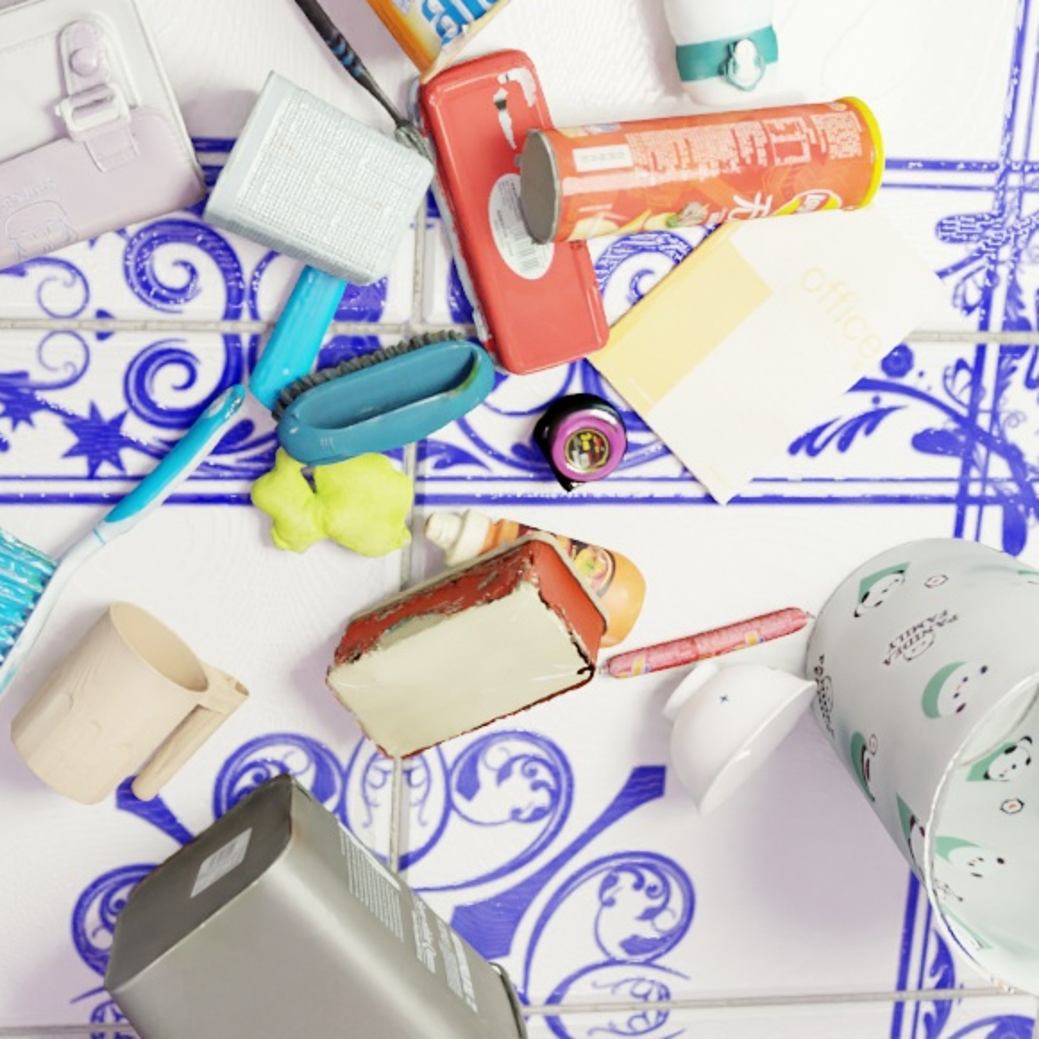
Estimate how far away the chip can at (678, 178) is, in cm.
98.9
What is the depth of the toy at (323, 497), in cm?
106.0
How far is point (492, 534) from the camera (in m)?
1.042
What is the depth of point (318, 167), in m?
0.927
